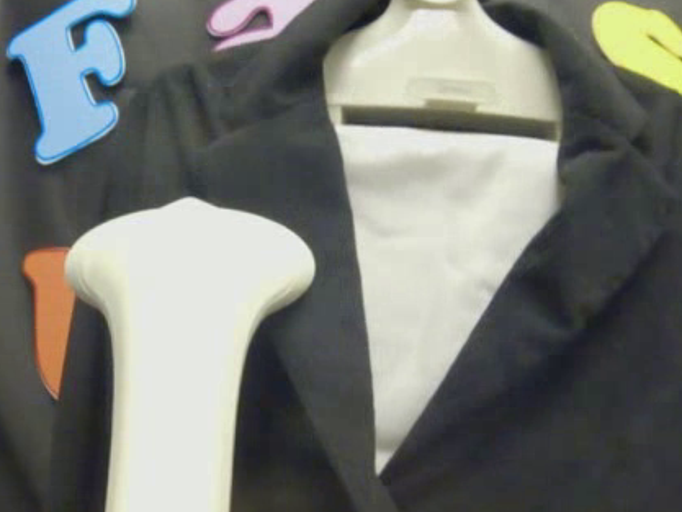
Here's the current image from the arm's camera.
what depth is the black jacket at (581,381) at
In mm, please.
227
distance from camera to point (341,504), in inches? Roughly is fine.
9
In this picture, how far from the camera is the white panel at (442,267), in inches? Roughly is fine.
10
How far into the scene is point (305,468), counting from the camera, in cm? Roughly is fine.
23
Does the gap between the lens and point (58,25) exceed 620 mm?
yes
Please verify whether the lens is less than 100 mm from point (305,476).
no
